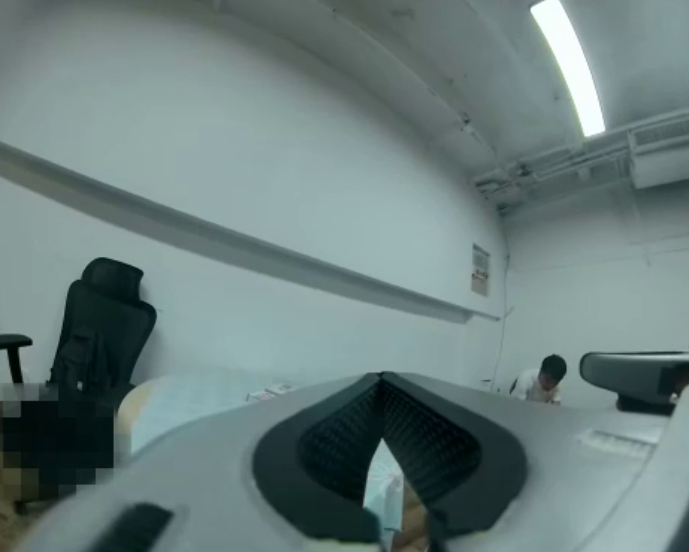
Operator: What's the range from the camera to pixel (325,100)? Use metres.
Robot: around 1.43 meters
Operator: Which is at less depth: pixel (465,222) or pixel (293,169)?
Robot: pixel (293,169)
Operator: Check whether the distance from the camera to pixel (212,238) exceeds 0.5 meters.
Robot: yep
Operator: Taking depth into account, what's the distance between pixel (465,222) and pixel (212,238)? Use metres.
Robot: around 2.34 meters
